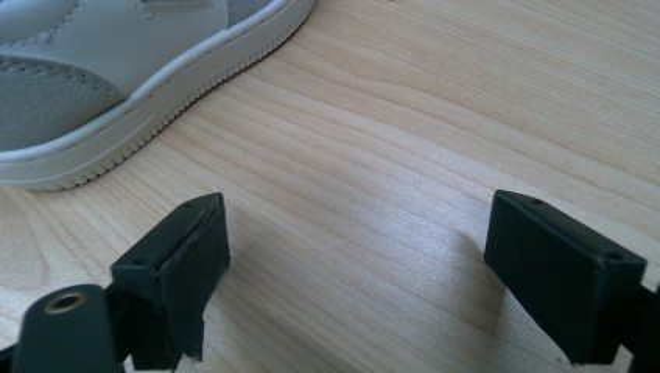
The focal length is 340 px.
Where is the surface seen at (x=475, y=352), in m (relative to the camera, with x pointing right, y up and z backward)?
(0.039, -0.044, -0.089)

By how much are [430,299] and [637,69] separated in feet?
0.451

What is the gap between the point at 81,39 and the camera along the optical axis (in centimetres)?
8.7

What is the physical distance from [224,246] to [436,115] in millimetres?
90

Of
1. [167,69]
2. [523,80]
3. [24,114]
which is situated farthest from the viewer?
[523,80]

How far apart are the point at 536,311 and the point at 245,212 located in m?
0.083

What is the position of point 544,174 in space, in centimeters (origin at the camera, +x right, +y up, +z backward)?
(7.4, 0.4, -11.6)

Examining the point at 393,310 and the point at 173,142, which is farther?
the point at 173,142

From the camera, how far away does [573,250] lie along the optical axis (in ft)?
0.201

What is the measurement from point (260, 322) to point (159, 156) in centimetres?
7.0

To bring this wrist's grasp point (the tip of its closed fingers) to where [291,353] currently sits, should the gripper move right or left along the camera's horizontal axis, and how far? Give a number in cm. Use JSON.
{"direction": "left", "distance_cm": 1.9}

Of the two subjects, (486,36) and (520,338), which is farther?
(486,36)

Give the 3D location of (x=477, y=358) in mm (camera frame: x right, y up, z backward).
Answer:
(39, -46, -89)

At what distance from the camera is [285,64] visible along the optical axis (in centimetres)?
14.4

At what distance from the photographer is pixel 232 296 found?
0.097 m

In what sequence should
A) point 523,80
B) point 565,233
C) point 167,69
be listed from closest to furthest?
point 565,233 → point 167,69 → point 523,80

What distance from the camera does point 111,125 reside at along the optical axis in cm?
10.6

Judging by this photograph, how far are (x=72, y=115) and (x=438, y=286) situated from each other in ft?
0.381

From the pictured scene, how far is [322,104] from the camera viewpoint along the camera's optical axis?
5.22 inches

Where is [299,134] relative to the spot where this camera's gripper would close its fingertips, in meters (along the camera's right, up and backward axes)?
(-0.020, 0.026, -0.013)

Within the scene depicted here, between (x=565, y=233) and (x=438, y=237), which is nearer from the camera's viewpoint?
(x=565, y=233)

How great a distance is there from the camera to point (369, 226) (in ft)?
0.352

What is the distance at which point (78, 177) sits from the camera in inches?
4.36

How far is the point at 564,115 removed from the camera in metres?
0.129

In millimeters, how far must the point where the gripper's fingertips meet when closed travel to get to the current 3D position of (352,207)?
2

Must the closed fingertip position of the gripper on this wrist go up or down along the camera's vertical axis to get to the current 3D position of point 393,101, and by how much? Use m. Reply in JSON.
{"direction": "up", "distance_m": 0.040}

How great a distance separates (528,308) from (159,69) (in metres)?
0.124
